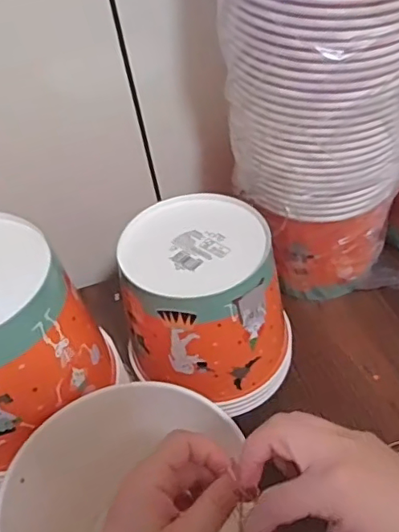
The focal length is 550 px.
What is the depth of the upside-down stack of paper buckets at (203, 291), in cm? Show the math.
Endpoints: (229, 196), (229, 415)
Physical span ≈ 20.9 cm
Span in the image = 415 - 196 = 219 px
Distance = focal length × physical span / span in the image = 550 × 20.9 / 219 = 52.5 cm
